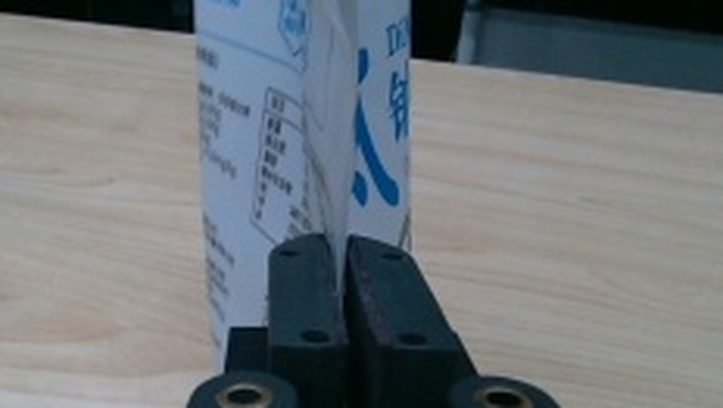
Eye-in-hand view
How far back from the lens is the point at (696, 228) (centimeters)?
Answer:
Approx. 31.8 centimeters
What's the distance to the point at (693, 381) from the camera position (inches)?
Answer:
Approx. 9.1 inches
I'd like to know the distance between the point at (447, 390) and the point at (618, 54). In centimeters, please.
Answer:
Approx. 161.6 centimeters
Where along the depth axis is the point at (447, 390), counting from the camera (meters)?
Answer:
Approx. 0.076 meters
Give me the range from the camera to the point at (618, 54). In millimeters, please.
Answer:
Approx. 1564 millimeters
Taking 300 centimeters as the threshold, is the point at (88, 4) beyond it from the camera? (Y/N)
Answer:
N
